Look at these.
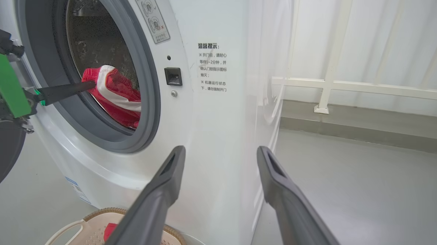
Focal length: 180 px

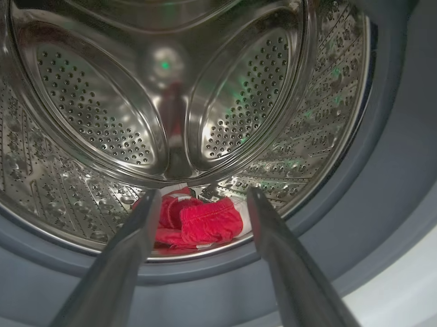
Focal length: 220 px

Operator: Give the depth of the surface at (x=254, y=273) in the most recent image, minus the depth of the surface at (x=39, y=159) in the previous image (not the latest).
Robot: -25.6 inches
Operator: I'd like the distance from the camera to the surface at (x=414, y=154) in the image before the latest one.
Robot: 30.2 inches
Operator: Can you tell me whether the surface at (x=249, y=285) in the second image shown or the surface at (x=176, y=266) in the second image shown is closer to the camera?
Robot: the surface at (x=249, y=285) in the second image shown
